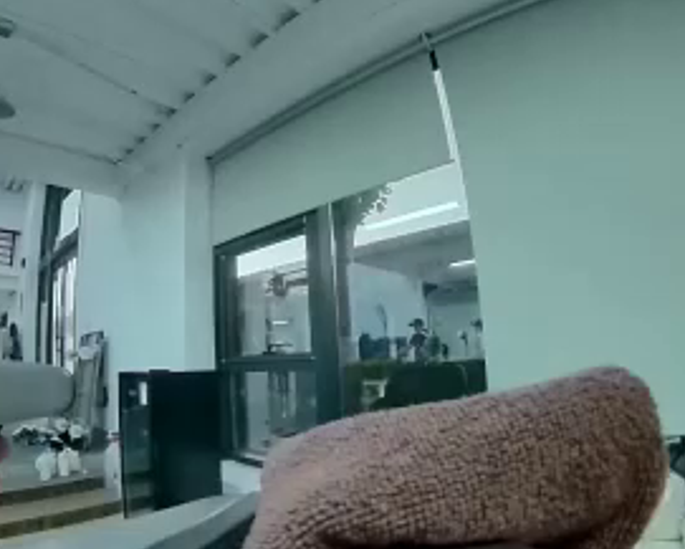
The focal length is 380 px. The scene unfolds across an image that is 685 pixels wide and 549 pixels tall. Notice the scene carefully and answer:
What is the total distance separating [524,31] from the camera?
152.1cm

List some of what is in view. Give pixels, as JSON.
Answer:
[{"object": "cloth", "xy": [453, 476]}]

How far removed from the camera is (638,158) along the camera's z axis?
4.019ft

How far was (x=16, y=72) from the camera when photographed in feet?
5.855

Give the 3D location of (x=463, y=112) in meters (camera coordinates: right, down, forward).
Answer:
(0.555, -0.734, 1.663)

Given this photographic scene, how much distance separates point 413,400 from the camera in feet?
4.921

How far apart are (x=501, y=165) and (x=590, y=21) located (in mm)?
761

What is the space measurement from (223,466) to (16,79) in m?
2.911

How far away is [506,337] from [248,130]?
2084 mm

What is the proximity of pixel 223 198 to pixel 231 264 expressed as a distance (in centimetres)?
48.0

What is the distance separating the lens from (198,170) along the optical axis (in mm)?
2695

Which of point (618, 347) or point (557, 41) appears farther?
point (557, 41)

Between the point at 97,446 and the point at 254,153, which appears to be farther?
the point at 97,446

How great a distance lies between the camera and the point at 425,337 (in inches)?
68.12

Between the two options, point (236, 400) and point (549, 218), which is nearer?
point (549, 218)

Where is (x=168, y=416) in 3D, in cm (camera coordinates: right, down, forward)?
(-80.8, 65.8, 158.6)

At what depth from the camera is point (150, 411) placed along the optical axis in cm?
152.6

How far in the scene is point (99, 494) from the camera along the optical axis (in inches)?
85.77
